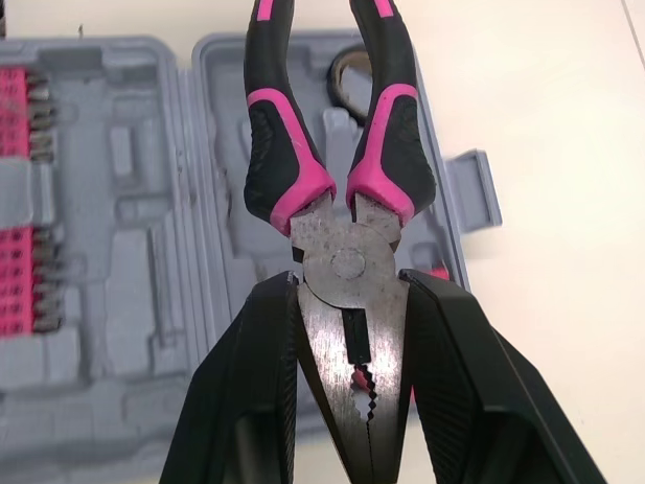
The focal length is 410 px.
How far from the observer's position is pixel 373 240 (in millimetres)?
92

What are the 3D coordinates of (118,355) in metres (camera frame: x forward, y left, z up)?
(0.168, 0.084, -0.047)

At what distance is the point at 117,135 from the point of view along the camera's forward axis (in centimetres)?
19.2

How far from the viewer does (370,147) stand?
0.100 metres

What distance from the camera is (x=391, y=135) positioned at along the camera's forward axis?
0.336 ft

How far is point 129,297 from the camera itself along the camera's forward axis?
17.4 cm

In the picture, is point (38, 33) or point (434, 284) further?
point (38, 33)

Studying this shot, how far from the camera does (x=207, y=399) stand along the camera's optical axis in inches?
2.40

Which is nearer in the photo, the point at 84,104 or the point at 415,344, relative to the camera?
the point at 415,344

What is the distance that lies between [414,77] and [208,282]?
0.118 meters

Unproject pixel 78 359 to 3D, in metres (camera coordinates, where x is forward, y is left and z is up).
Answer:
(0.167, 0.101, -0.048)

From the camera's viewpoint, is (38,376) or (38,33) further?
(38,33)

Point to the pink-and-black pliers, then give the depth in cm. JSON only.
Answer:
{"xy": [343, 263], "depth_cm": 9.0}

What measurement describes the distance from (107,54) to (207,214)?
92 millimetres

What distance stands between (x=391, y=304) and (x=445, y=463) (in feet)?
0.104

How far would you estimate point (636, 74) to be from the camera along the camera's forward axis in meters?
0.283

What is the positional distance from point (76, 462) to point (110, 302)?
63 mm

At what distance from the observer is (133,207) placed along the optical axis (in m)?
0.194
